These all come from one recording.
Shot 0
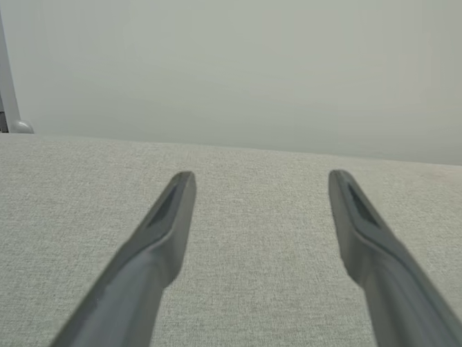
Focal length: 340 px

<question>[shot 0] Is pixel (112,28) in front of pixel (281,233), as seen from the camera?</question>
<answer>No.</answer>
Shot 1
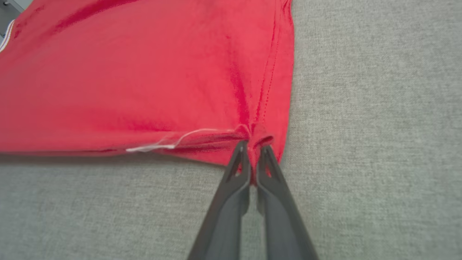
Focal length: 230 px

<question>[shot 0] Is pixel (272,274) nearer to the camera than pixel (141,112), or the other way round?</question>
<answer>When pixel (141,112) and pixel (272,274) are compared by distance to the camera, the closer is pixel (272,274).</answer>
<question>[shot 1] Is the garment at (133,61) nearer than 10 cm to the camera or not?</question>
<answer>No.</answer>
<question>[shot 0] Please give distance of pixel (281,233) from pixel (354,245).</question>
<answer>The segment joining pixel (281,233) and pixel (354,245) has a length of 24 cm.</answer>
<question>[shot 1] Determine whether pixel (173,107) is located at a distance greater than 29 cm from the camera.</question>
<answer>No.</answer>
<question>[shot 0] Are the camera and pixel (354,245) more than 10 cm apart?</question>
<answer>No.</answer>
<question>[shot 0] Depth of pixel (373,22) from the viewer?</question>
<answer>The camera is separated from pixel (373,22) by 57 cm.</answer>
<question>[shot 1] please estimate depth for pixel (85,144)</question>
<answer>The depth at pixel (85,144) is 15 cm.</answer>
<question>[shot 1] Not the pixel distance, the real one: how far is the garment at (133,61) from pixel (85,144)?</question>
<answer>The garment at (133,61) and pixel (85,144) are 7 cm apart.</answer>
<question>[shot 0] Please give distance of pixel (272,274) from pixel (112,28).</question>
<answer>The straight-line distance between pixel (272,274) and pixel (112,28) is 53 cm.</answer>
